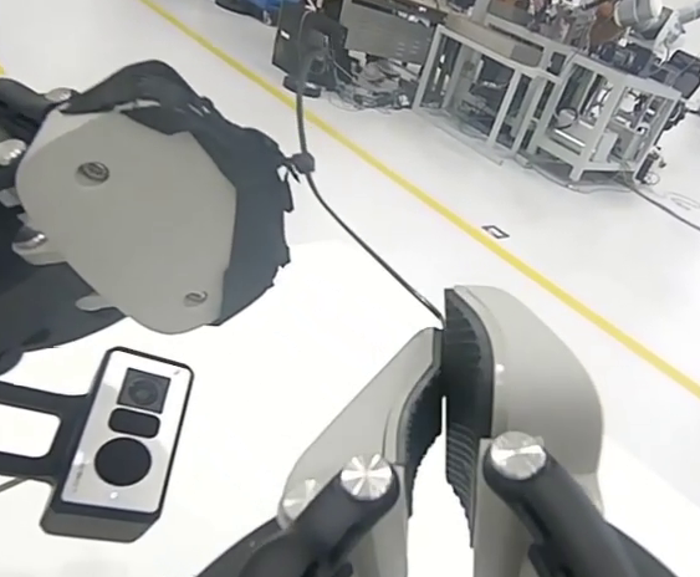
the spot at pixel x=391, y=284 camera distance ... 0.71 meters
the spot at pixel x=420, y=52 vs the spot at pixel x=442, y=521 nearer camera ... the spot at pixel x=442, y=521
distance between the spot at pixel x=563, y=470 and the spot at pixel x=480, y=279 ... 2.31 meters
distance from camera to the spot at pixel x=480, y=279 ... 2.32 meters
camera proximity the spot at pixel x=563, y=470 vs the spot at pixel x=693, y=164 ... the spot at pixel x=563, y=470
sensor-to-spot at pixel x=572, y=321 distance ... 2.22 meters
